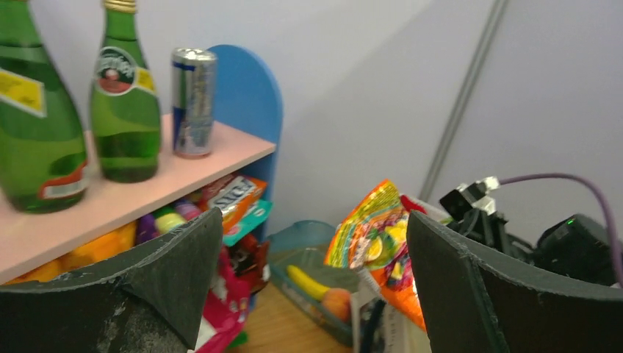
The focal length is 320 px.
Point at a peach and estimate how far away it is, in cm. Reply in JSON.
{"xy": [336, 299], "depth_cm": 68.7}
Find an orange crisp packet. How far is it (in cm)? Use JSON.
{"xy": [366, 250], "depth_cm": 30.7}
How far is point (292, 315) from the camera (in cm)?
71.9
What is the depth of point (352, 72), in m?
0.778
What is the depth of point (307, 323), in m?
0.708
